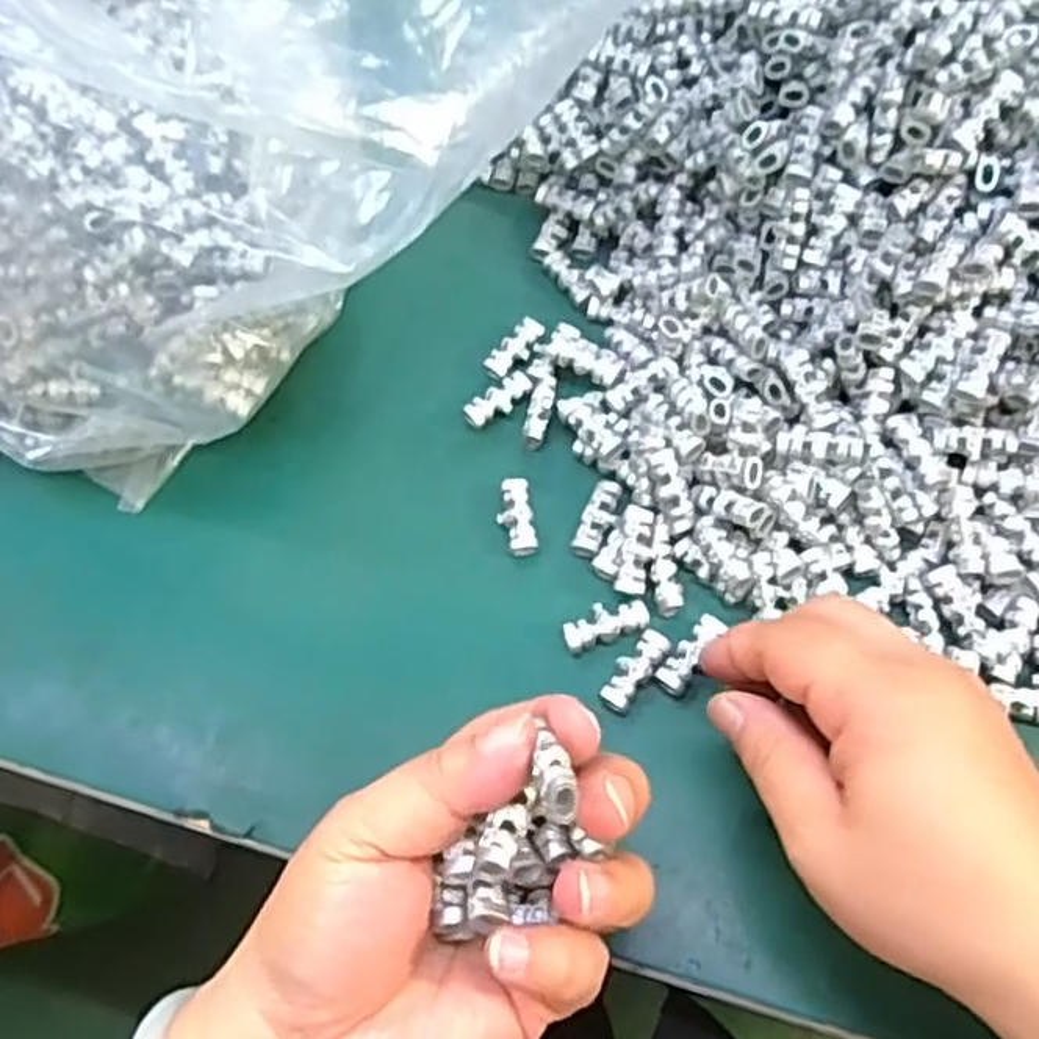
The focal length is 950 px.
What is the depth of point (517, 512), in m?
0.354
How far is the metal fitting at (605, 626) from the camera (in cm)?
33.4
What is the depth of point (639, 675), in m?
0.323
